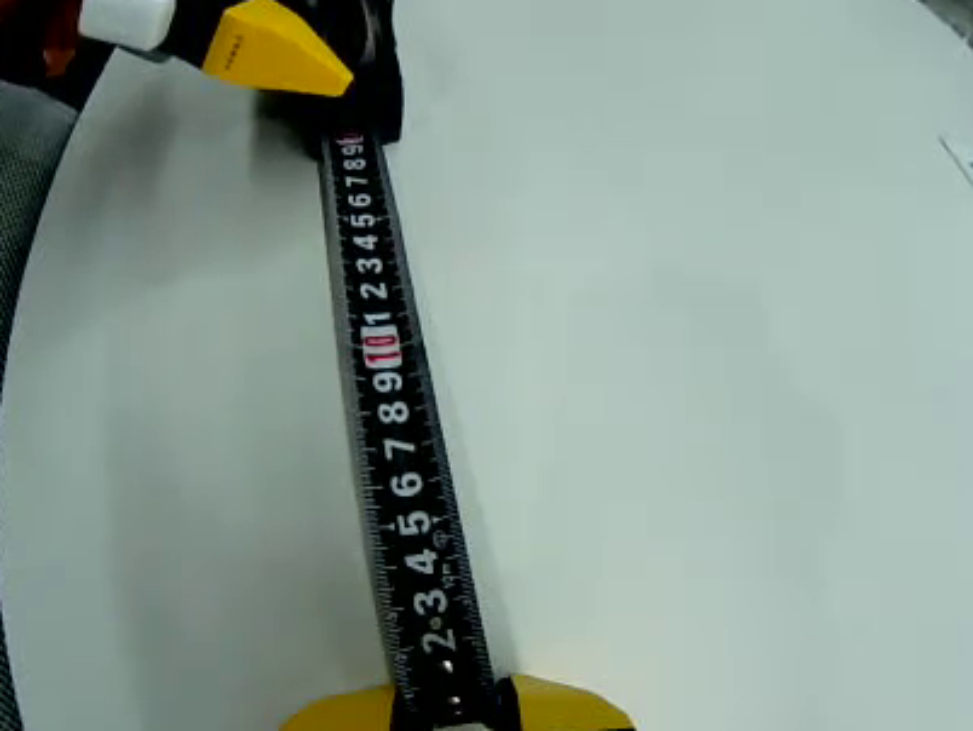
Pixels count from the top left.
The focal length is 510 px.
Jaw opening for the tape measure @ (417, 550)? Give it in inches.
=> 0.9 inches
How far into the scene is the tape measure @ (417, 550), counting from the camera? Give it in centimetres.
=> 12.0 centimetres
